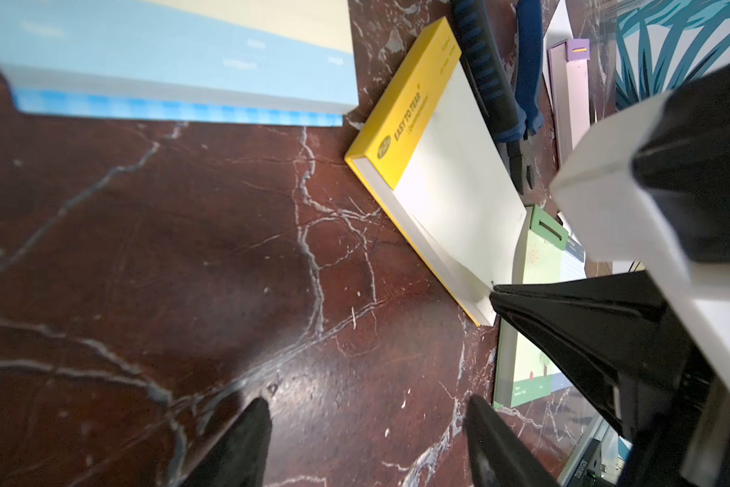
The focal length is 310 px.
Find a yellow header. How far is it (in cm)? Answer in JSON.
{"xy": [386, 141], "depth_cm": 12.9}
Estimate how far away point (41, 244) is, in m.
0.070
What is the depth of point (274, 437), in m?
0.110
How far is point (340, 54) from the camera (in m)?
0.109
